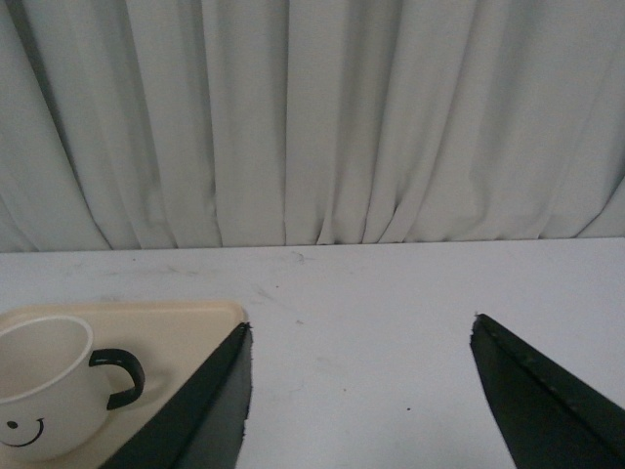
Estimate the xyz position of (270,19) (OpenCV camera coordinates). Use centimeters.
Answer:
(-4.6, -24.1, 42.2)

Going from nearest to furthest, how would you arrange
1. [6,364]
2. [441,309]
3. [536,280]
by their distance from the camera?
[6,364] < [441,309] < [536,280]

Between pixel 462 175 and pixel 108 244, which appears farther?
pixel 108 244

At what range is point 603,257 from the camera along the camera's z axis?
59.2cm

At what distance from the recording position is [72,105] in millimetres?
467

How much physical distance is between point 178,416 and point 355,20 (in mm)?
467

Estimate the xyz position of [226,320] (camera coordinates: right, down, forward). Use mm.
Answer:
(-105, 99, 472)

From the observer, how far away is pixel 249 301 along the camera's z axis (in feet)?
1.651

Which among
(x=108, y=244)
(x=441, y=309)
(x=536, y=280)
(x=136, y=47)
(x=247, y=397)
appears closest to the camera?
(x=247, y=397)

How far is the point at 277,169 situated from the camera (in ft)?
1.730

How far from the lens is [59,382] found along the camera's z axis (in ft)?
0.929

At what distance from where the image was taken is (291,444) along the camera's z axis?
0.337 metres

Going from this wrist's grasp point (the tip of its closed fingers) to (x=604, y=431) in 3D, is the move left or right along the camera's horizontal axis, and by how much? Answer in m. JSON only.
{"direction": "right", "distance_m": 0.039}

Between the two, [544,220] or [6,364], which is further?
[544,220]

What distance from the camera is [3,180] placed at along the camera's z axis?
51.2 cm

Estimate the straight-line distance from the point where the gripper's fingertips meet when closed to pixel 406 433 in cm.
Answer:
29.7

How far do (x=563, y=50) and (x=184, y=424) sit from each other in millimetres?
562

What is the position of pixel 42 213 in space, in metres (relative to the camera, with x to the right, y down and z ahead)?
(-0.386, -0.037, 0.550)

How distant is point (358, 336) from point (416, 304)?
99mm

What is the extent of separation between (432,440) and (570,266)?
0.387m

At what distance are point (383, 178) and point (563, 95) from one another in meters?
0.245

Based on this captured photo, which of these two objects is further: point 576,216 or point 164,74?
point 576,216

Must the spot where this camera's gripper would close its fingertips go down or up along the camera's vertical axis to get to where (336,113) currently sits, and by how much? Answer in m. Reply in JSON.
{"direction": "up", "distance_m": 0.177}

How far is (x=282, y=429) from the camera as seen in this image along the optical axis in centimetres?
34.9

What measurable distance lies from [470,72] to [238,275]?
39.9 centimetres

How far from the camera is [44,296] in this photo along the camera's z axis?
511mm

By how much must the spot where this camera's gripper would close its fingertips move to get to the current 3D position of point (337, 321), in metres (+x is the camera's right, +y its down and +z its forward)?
(0.022, 0.077, 0.370)
